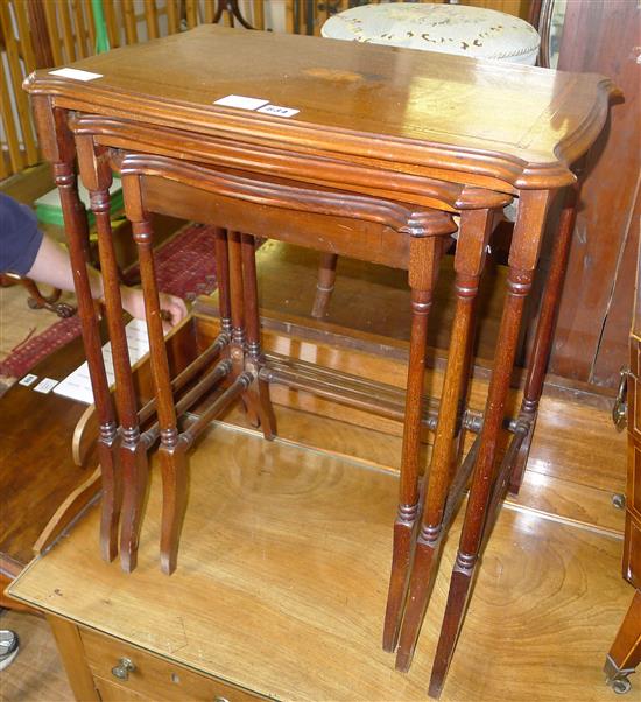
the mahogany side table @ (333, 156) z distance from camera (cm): 121.8
